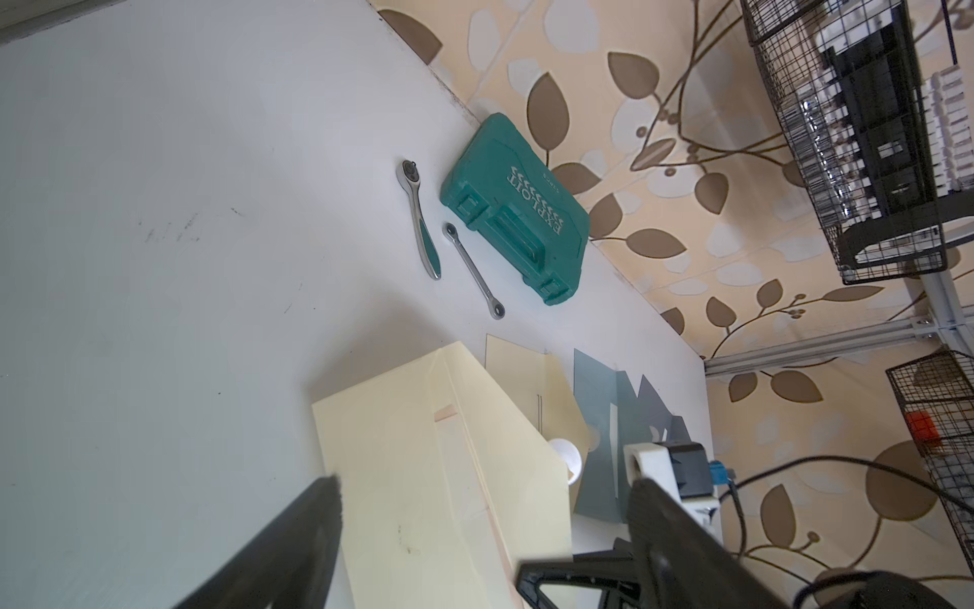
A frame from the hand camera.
Is the envelope near (422, 474) within a radius of 30 cm around the gripper fingertips? Yes or no? Answer: Yes.
